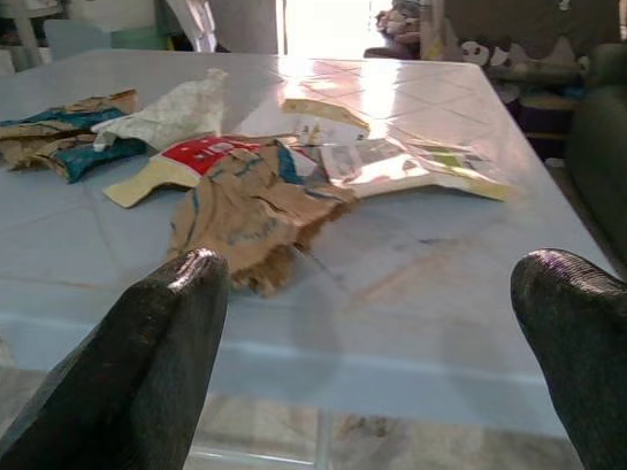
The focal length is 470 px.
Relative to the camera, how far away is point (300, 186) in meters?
0.291

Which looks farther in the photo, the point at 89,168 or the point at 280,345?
the point at 89,168

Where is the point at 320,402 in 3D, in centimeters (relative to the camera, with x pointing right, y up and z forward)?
(0.3, -8.1, 22.5)

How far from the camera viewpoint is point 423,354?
0.222 m

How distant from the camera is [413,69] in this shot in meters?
0.809

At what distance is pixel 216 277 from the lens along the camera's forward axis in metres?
0.096

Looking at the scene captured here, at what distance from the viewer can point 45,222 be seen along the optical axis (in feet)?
1.112

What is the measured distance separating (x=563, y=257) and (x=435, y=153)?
31.7 cm

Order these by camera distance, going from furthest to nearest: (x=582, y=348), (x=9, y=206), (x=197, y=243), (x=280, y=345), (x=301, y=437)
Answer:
1. (x=301, y=437)
2. (x=9, y=206)
3. (x=197, y=243)
4. (x=280, y=345)
5. (x=582, y=348)

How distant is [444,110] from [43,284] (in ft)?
1.592

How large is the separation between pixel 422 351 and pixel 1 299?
23.3 centimetres

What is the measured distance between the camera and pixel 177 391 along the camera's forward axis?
0.073 metres

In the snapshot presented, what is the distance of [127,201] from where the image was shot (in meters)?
0.357

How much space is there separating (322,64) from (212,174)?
0.584m

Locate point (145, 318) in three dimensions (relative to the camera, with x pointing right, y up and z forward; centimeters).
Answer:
(-2.5, -1.2, 7.0)

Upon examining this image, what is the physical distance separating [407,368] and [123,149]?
1.076 ft

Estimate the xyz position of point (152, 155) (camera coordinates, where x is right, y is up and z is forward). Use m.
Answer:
(-0.148, 0.073, 0.436)

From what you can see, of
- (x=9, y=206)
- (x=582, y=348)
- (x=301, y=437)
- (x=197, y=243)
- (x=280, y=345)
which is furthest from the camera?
(x=301, y=437)

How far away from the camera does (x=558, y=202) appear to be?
36.1 centimetres

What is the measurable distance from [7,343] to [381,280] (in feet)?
0.667

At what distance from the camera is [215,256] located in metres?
0.100

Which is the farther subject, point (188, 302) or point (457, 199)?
point (457, 199)

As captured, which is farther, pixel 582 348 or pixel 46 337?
pixel 46 337
